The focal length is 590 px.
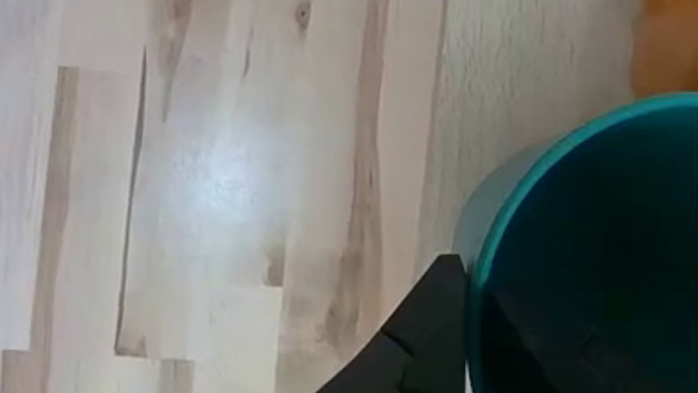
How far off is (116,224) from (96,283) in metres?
0.034

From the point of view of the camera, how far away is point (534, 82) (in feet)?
0.638

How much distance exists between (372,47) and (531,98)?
162mm

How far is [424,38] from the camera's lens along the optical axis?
34.1cm

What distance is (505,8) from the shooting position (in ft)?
0.637

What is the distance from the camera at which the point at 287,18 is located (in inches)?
13.42

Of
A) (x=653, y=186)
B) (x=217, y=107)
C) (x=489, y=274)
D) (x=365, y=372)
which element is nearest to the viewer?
(x=365, y=372)

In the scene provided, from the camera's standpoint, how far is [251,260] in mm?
344

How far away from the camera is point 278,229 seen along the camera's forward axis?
34.4 cm

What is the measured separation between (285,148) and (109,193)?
0.099m

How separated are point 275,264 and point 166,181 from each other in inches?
2.97

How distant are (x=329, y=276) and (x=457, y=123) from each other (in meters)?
0.171

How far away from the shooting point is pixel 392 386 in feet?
0.204

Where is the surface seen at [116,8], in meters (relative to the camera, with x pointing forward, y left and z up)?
(0.341, 0.127, 0.104)

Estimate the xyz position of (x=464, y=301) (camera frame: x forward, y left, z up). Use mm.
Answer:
(85, -17, -15)

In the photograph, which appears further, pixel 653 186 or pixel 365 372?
pixel 653 186

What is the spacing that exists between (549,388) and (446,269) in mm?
35

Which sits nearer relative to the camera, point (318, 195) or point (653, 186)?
point (653, 186)

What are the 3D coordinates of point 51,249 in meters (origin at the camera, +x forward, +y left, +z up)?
(0.345, 0.160, -0.029)

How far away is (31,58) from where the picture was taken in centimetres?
34.2

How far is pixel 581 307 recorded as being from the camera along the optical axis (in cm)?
14.4

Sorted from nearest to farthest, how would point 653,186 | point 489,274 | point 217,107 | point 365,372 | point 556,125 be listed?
point 365,372, point 489,274, point 653,186, point 556,125, point 217,107

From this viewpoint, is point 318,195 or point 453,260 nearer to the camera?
point 453,260
